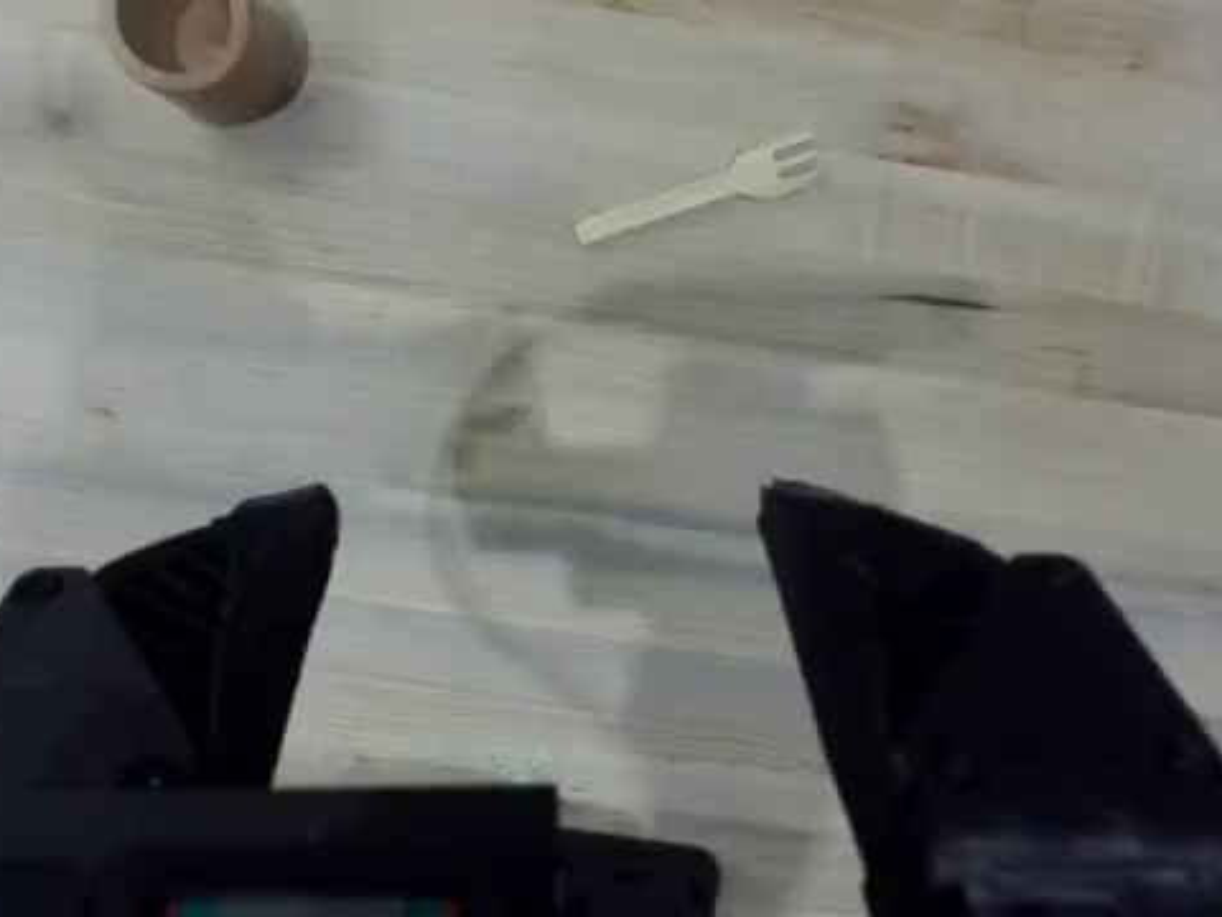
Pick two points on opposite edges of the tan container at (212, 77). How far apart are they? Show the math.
True size ≈ 7.7 cm
Edges: (120, 62), (306, 62)
Apparent size = 306 - 120 = 186 px
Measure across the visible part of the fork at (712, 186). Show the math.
True size ≈ 10.9 cm
Edges: (578, 223), (816, 158)
Apparent size = sqrt((816 - 578)^2 + (223 - 158)^2) = 247 px
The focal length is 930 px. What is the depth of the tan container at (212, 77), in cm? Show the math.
Distance from the camera = focal length * true size / apparent size = 930 * 7.7 / 186 = 38.5 cm
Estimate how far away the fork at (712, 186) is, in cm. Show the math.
Distance from the camera = focal length * true size / apparent size = 930 * 10.9 / 247 = 41.0 cm
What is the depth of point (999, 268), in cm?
41.9
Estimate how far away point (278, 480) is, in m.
0.434
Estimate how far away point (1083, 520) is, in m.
0.430
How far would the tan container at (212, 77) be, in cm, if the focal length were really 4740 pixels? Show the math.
Distance from the camera = focal length * true size / apparent size = 4740 * 7.7 / 186 = 196.2 cm
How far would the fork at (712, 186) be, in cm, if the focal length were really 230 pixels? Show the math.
Distance from the camera = focal length * true size / apparent size = 230 * 10.9 / 247 = 10.1 cm
